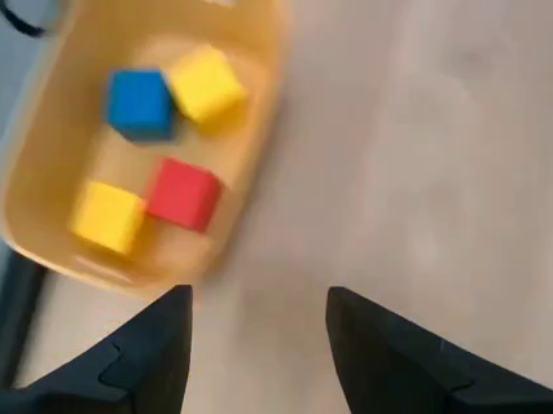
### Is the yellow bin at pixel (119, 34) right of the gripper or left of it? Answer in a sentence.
The yellow bin at pixel (119, 34) is positioned to the gripper's left.

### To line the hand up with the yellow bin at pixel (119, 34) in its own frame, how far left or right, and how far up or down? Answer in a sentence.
To line the gripper up with the yellow bin at pixel (119, 34) in its own frame, it should move 0.067 m to the left and 0.081 m up.

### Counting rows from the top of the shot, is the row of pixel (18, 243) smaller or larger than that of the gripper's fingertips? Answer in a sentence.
The row number is smaller for pixel (18, 243).

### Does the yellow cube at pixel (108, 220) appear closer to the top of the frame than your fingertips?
Yes.

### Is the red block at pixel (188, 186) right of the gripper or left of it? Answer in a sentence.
The red block at pixel (188, 186) is positioned to the gripper's left.

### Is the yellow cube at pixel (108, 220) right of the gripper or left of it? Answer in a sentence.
The yellow cube at pixel (108, 220) is positioned to the gripper's left.

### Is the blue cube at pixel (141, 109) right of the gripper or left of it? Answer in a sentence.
The blue cube at pixel (141, 109) is positioned to the gripper's left.

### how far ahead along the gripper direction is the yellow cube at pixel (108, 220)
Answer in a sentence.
The axial distance from the jaws to the yellow cube at pixel (108, 220) is 0.099 m.

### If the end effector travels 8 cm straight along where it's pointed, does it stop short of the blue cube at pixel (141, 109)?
Yes

